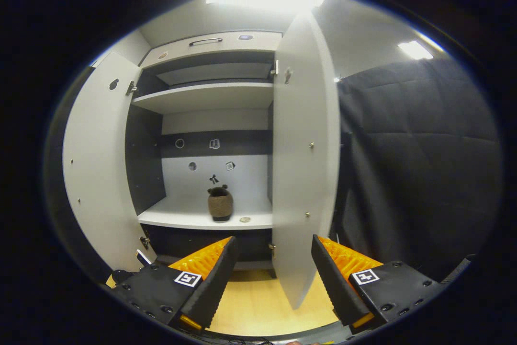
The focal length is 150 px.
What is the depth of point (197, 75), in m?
0.460
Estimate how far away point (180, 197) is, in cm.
59.8
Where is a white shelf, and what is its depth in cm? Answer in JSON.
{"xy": [181, 218], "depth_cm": 39.8}
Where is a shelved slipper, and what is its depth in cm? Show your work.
Pixel: (219, 203)
Edge pixels: (207, 203), (233, 203)
Apparent size = 233 − 207 = 26 px
True size ≈ 7.5 cm
Depth = focal length × true size / apparent size = 150 × 7.5 / 26 = 43.3 cm
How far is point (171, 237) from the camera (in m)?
0.512
